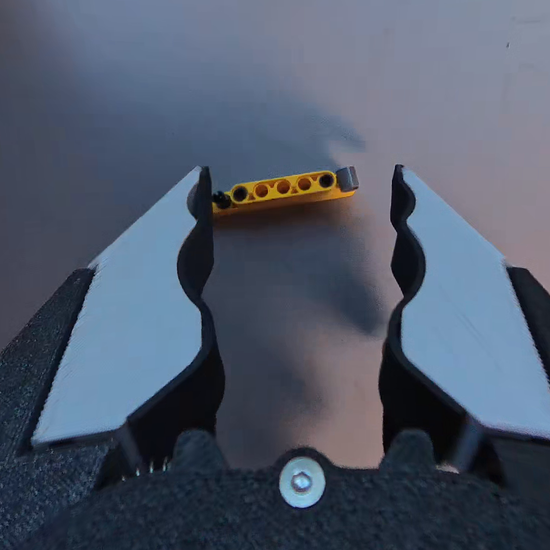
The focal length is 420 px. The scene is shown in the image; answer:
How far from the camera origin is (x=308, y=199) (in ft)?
0.51

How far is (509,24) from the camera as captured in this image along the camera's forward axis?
0.510 feet

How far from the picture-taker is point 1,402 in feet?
0.24

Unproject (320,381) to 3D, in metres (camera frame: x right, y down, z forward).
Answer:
(0.018, 0.038, 0.163)

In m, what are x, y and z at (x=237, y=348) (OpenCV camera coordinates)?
(-0.013, 0.026, 0.168)

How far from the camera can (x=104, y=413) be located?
0.227 ft

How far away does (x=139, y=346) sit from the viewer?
7.8cm

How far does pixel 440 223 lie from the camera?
0.10 meters

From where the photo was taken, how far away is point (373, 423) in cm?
16.0

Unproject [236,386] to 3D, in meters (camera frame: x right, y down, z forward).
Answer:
(-0.013, 0.040, 0.168)

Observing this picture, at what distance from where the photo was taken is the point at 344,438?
0.528ft

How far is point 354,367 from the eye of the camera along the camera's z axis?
16.1cm
